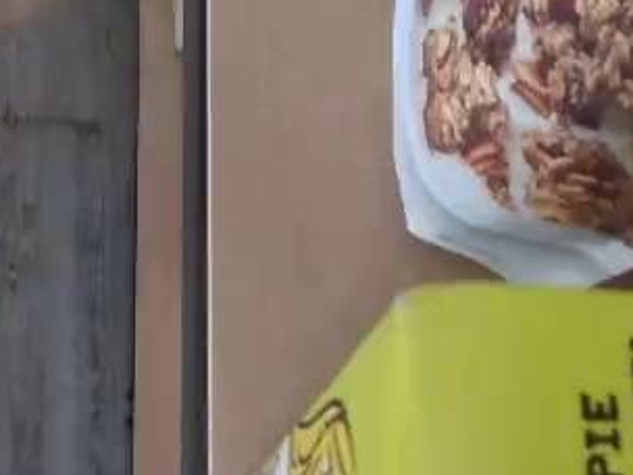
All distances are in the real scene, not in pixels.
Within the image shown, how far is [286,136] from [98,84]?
828 mm

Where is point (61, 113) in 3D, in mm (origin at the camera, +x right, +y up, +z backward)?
(-221, 107, -1090)

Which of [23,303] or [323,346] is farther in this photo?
[23,303]

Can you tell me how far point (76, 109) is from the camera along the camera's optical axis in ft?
3.587

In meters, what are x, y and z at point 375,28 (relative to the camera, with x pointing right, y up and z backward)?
(0.015, 0.052, -0.319)

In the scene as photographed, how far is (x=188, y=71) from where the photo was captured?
1.157ft

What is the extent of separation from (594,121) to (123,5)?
947 millimetres

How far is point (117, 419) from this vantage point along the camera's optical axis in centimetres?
100.5

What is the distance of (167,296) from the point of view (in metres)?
0.974

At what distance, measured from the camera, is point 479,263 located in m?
0.301

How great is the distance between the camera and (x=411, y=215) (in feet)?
0.971

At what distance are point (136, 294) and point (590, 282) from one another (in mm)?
726

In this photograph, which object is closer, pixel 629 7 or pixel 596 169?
pixel 629 7

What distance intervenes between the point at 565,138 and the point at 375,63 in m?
0.083

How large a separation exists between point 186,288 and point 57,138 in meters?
0.776

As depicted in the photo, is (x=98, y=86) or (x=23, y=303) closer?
(x=23, y=303)

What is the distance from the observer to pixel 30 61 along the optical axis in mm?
1102

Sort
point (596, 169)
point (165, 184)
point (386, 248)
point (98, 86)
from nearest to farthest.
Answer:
point (596, 169) < point (386, 248) < point (165, 184) < point (98, 86)

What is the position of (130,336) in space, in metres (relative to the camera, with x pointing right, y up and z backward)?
(-0.154, -0.082, -1.030)

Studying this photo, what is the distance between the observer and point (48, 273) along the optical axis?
3.403 ft

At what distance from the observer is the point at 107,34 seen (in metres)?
1.124

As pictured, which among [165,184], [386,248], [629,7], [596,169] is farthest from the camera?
[165,184]

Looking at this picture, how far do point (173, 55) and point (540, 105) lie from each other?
0.822 meters
